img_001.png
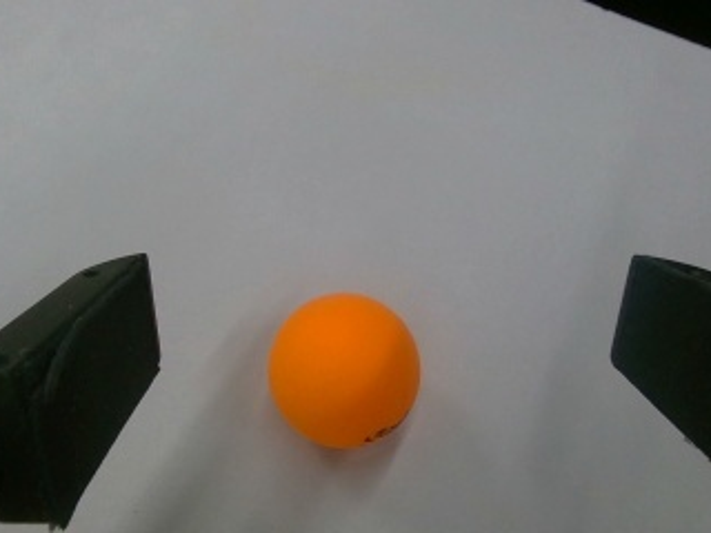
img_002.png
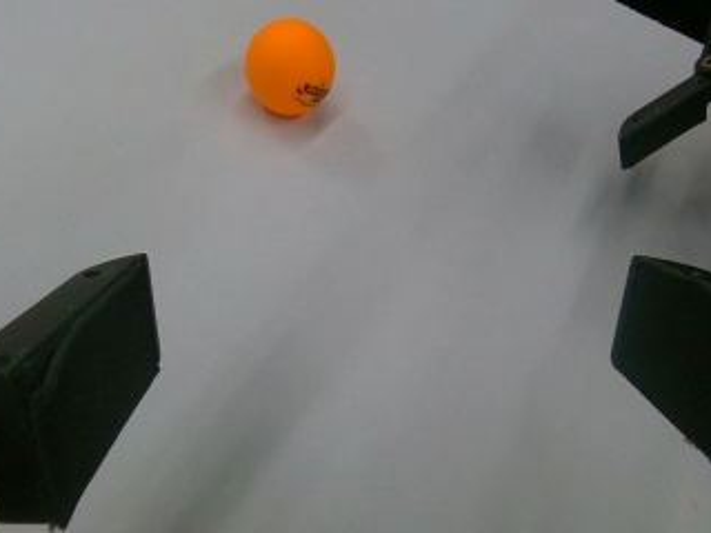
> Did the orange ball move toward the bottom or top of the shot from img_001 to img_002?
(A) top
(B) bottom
A
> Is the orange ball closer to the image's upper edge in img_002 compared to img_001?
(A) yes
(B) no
A
